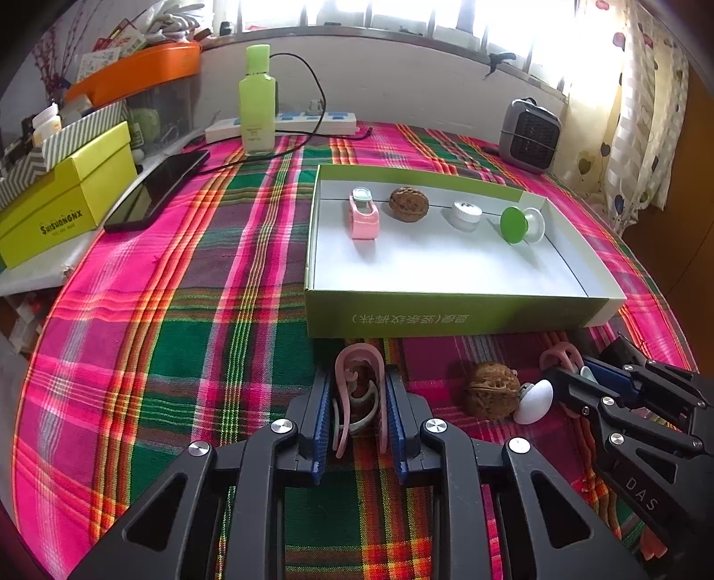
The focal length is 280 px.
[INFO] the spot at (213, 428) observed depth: 107 millimeters
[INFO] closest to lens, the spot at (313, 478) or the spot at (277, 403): The spot at (313, 478)
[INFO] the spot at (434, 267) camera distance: 185 millimeters
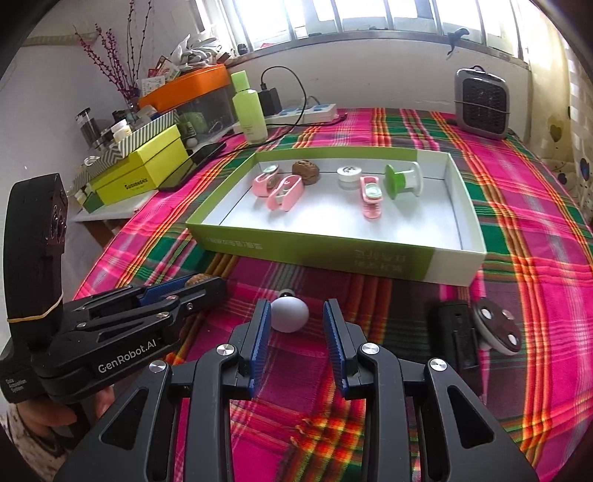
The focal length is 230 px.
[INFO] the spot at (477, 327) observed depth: 94 millimeters
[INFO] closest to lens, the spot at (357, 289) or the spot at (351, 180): The spot at (357, 289)
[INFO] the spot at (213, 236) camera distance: 192 millimeters
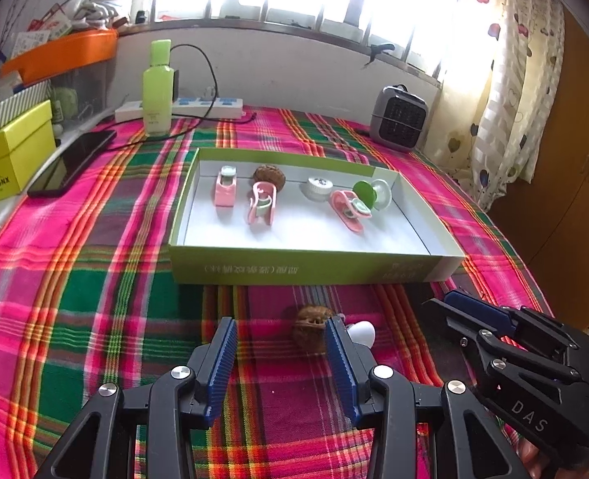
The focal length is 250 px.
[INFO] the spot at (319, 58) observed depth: 539 millimeters
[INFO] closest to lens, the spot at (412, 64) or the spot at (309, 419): The spot at (309, 419)
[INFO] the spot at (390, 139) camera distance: 480 millimeters
